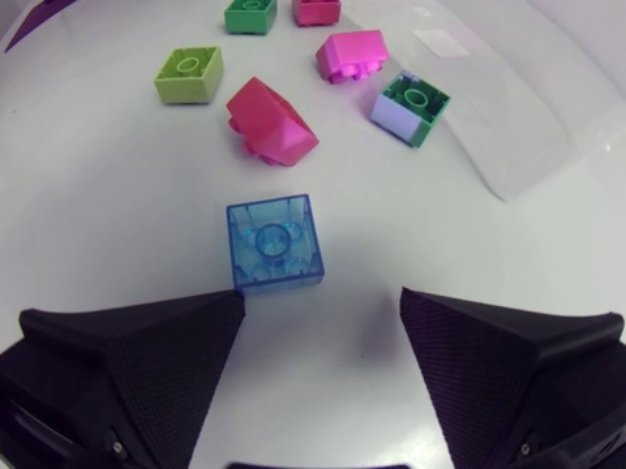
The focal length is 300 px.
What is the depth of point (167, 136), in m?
0.143
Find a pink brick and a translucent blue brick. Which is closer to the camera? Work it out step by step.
Pink brick: pixel (354, 54), depth: about 14.1 cm
Translucent blue brick: pixel (273, 235), depth: about 11.4 cm
Depths: 11.4 < 14.1
Closer: translucent blue brick
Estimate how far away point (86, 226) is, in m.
0.118
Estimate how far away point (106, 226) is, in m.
0.120
